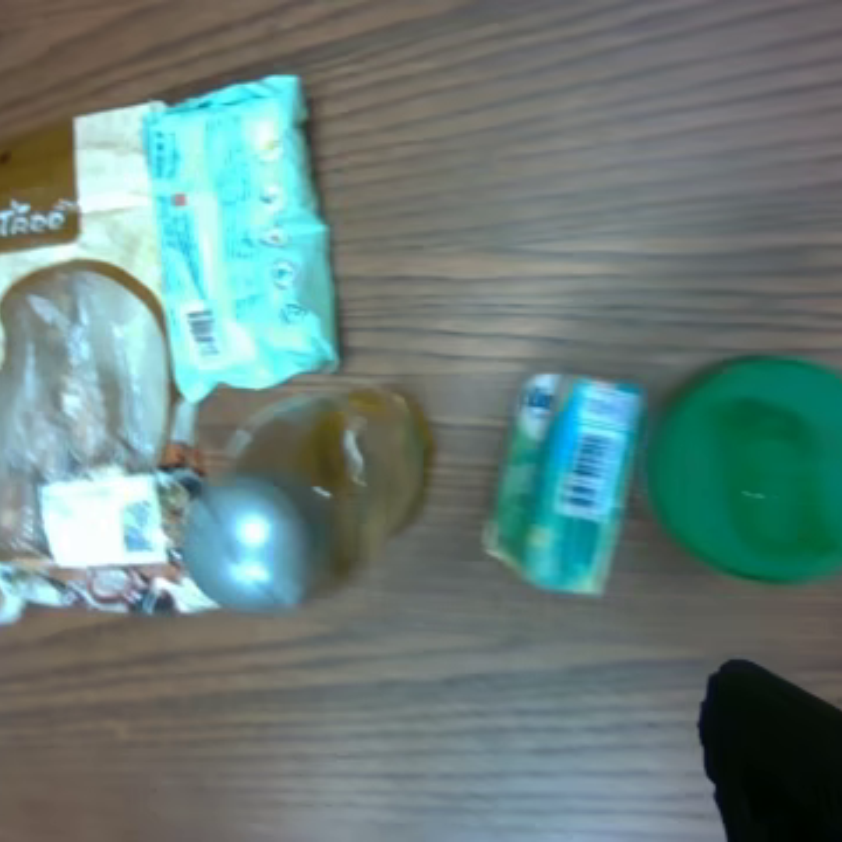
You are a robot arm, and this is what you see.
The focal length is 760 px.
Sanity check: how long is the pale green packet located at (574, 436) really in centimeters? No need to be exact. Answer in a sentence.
The overall length of the pale green packet located at (574, 436) works out to 7 centimeters.

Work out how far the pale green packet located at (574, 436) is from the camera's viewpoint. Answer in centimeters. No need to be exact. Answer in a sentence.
Seen from the camera, the pale green packet located at (574, 436) lies at a depth of 26 centimeters.

